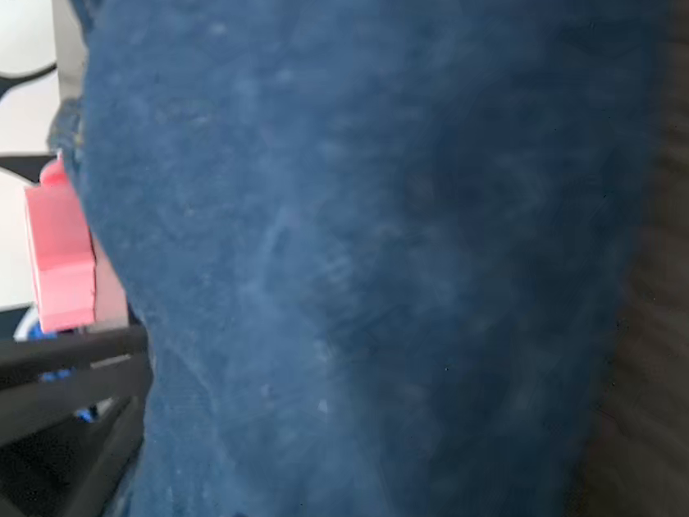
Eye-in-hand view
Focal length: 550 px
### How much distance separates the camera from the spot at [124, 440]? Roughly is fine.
Around 211 mm

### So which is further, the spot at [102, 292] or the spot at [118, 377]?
The spot at [102, 292]

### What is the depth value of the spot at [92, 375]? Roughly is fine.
Around 218 mm

